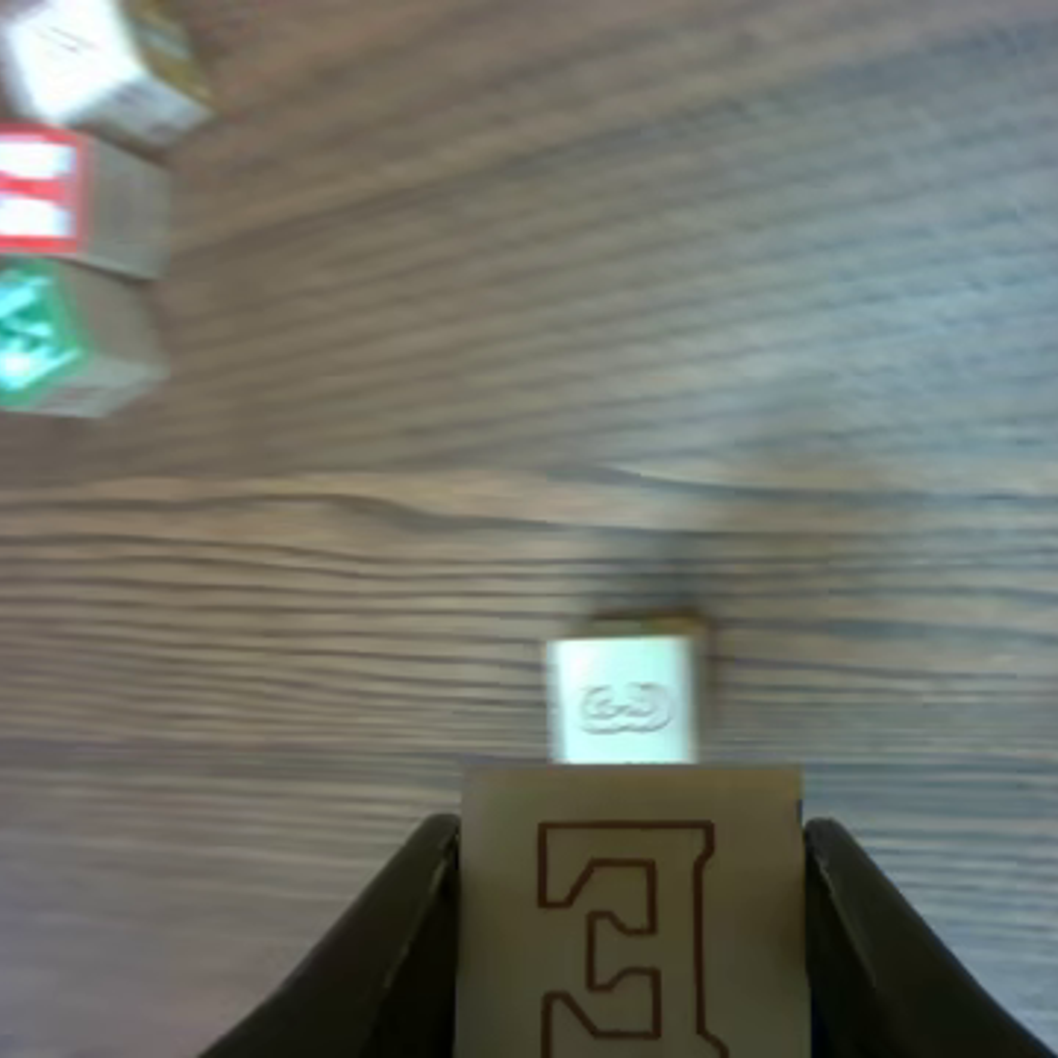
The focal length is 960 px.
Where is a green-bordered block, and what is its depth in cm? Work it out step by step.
Location: (57, 336)
Opposite edges: (22, 260), (92, 415)
Size in pixels = √((92 − 22)² + (415 − 260)²) = 170 px
True size ≈ 4.3 cm
Depth = focal length × true size ÷ size in pixels = 960 × 4.3 ÷ 170 = 24.3 cm
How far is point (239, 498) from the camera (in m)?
0.258
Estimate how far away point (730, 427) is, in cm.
23.0
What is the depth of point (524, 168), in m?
0.238
